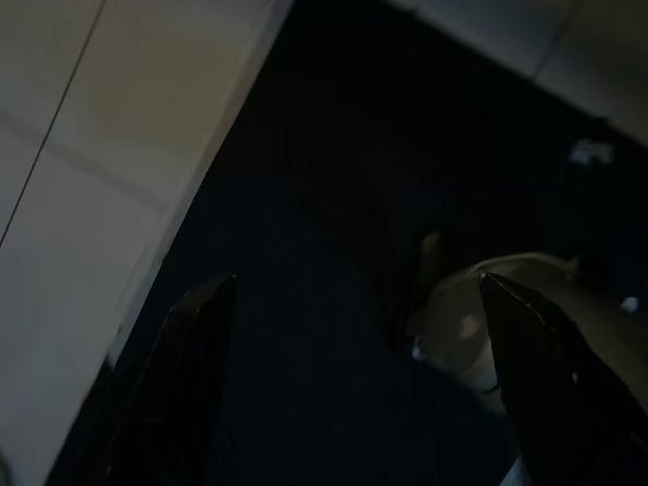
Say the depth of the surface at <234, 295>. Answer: 10.2 centimeters
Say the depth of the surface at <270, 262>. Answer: 62.2 centimeters
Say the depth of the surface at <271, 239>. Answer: 61.7 centimeters
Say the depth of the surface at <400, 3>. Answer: 57.3 centimeters
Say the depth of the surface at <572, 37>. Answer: 57.8 centimeters
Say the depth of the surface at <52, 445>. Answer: 67.4 centimeters
